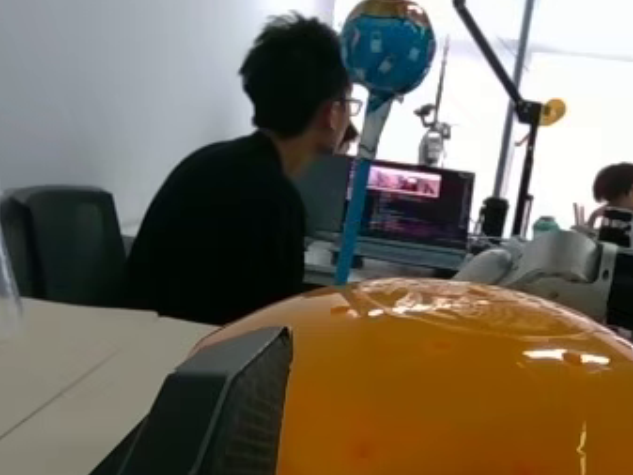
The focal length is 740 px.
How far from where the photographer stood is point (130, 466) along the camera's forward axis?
0.219 ft

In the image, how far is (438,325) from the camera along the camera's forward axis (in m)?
0.142

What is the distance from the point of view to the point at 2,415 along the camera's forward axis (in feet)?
1.873

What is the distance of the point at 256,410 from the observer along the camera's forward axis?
0.272 ft

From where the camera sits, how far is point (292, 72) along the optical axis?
3.842 feet

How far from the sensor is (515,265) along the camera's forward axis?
0.472 m

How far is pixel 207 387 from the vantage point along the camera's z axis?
0.075 meters

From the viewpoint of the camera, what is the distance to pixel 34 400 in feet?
1.984
